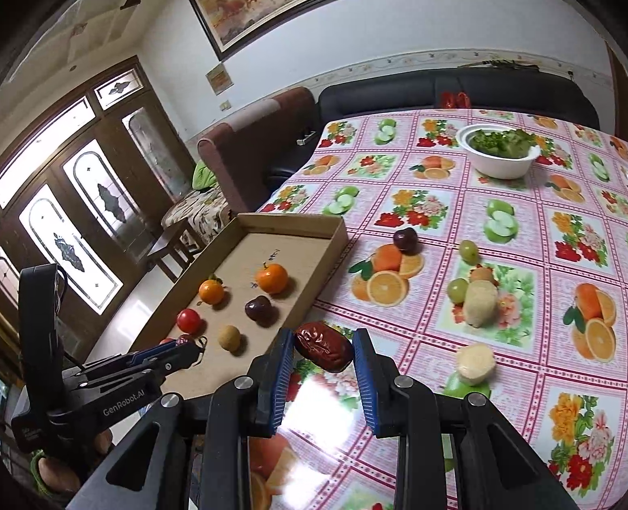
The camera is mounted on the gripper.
Say the depth of the dark plum located at (x=406, y=240). (Unit: meters)
about 0.265 m
Measure the dark plum located at (x=406, y=240) to the spot at (x=474, y=282), straight line. (Unit: meters)
about 0.099 m
Give me the depth of the spot at (x=474, y=282). (Unit: meters)
about 0.181 m
From the camera's point of view, is the spot at (x=431, y=306) or the spot at (x=163, y=118) farther away?
the spot at (x=163, y=118)
Can you see whether the spot at (x=121, y=324) or the spot at (x=221, y=314) is farther from the camera?
the spot at (x=121, y=324)
